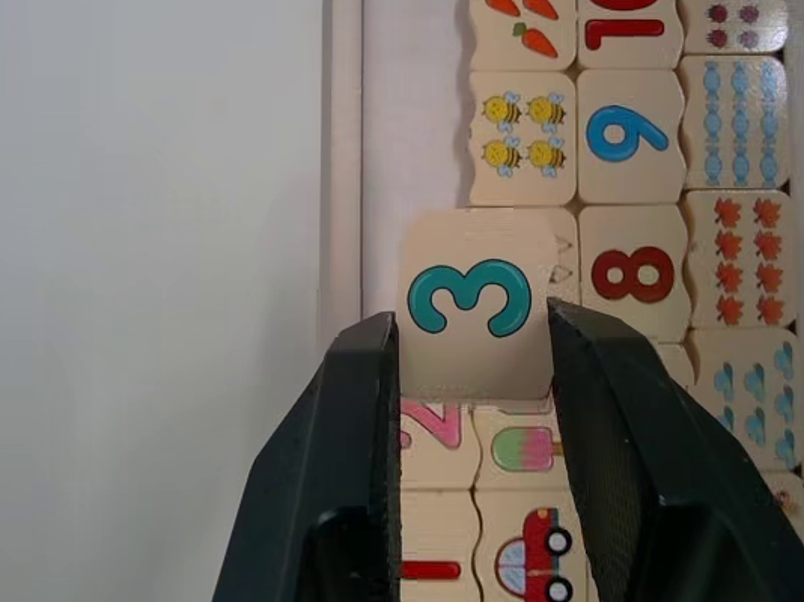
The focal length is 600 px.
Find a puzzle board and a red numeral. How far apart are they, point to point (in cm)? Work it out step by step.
Puzzle board: at (411, 166), depth ≈ 15.7 cm
Red numeral: at (609, 261), depth ≈ 15.4 cm
Offset across the image ≈ 5.7 cm
Depth offset = 15.7 - 15.4 = 0.3 cm
Straight-line distance = sqrt(offset across the image^2 + depth offset^2) = sqrt(5.7^2 + 0.3^2) = 5.7 cm
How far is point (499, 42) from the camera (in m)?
0.16
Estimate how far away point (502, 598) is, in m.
0.15
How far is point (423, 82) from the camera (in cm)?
15.9
